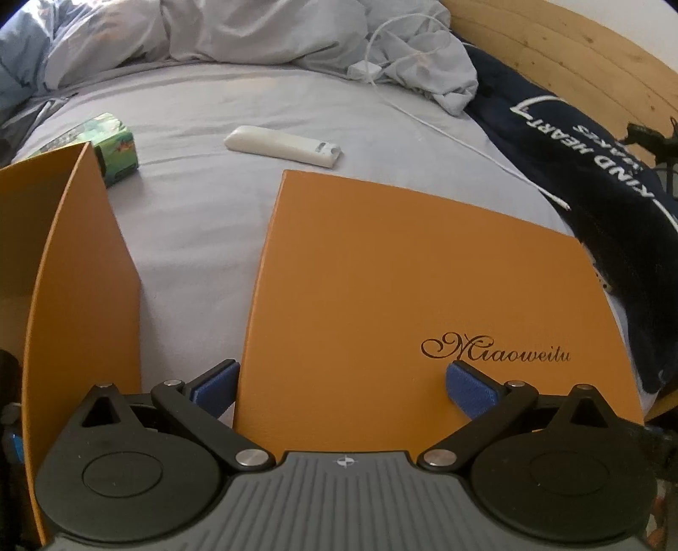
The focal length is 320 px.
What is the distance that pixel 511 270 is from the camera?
0.602 feet

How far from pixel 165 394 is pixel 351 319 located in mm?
86

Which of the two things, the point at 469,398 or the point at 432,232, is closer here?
the point at 469,398

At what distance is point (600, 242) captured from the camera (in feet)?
0.91

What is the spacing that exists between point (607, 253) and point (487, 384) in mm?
313

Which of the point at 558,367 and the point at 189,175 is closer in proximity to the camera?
the point at 558,367

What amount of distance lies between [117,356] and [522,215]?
0.38 metres

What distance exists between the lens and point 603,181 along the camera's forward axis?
0.918ft

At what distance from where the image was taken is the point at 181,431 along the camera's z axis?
2.76 inches

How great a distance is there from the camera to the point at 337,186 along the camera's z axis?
202 millimetres

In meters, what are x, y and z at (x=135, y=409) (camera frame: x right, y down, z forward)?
(-0.063, 0.040, 0.077)

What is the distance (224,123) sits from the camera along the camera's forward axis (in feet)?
1.06

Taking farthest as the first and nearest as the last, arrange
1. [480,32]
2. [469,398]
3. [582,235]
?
[480,32] → [582,235] → [469,398]

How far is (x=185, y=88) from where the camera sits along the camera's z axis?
387 millimetres

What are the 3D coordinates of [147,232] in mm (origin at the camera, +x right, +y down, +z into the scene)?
(-143, -33, 204)

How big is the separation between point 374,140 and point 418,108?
18.8 cm

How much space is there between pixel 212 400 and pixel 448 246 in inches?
5.97

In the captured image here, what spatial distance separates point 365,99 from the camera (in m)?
0.44

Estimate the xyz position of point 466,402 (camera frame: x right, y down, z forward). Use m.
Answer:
(0.050, 0.050, 0.111)

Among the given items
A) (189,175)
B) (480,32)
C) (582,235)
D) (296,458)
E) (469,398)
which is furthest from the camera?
(480,32)

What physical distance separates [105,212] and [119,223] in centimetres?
10.9

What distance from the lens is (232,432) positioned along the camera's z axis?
68 millimetres
